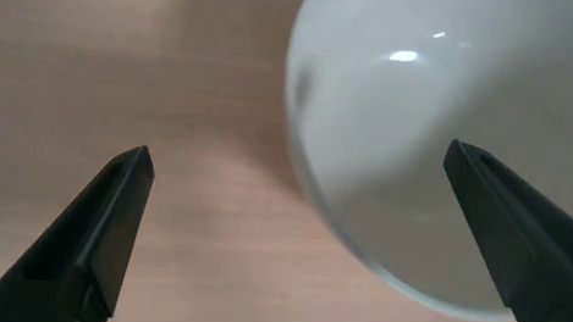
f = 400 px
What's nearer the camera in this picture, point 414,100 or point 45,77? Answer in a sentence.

That's point 45,77.

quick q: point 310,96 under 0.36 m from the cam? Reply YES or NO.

YES

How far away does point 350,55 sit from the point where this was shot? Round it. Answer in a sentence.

The camera is 0.20 m from point 350,55.

